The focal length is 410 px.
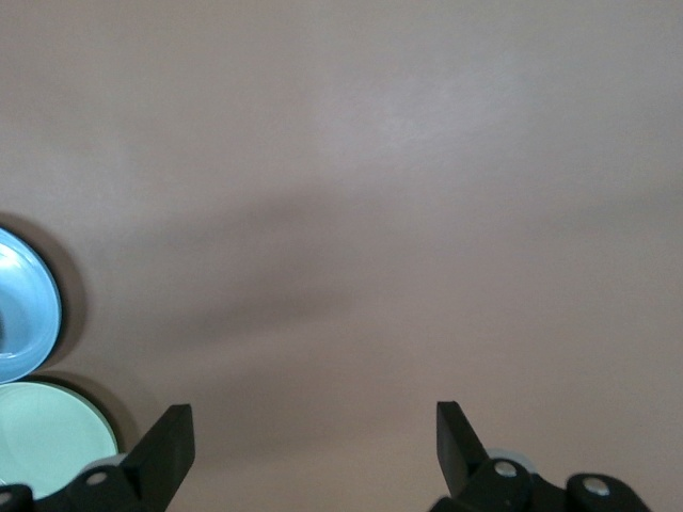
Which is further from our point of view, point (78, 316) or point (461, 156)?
point (78, 316)

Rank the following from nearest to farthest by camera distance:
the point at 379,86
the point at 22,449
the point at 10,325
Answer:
the point at 379,86, the point at 10,325, the point at 22,449

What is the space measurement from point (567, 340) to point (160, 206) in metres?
0.496

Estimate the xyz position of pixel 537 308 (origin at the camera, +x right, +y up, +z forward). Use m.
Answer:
(0.225, -0.060, 0.479)

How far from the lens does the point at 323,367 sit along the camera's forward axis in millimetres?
501

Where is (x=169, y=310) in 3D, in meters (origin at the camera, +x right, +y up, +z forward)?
(-0.208, -0.063, 0.489)

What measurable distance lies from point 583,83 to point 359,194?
258 mm

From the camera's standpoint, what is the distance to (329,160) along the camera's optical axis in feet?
1.464

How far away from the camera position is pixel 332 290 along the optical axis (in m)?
0.479

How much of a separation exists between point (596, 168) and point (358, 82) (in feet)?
0.890

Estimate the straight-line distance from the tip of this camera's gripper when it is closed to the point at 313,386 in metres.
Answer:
0.358

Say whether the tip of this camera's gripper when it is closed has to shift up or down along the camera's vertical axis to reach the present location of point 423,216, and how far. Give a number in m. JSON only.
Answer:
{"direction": "up", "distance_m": 0.106}

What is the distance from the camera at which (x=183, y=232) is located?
0.467m

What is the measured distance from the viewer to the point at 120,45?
425mm

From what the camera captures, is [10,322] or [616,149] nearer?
[616,149]

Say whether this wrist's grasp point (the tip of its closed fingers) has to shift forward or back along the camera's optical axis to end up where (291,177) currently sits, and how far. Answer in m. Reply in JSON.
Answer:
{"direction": "forward", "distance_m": 0.287}

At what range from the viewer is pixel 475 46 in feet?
1.371

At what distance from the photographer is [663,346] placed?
0.486 m

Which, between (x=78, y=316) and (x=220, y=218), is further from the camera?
(x=78, y=316)

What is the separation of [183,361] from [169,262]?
0.405 feet

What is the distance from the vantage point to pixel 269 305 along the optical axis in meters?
0.485

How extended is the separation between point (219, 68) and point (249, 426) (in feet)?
1.381

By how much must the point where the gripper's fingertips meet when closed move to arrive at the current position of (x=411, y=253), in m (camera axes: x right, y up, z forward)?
(0.087, 0.065, 0.303)

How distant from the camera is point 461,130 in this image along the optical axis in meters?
0.437

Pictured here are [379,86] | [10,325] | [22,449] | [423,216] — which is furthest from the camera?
[22,449]

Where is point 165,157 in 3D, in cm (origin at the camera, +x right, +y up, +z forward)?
(-19.5, 11.0, 44.9)

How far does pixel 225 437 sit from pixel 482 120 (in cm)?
48.8
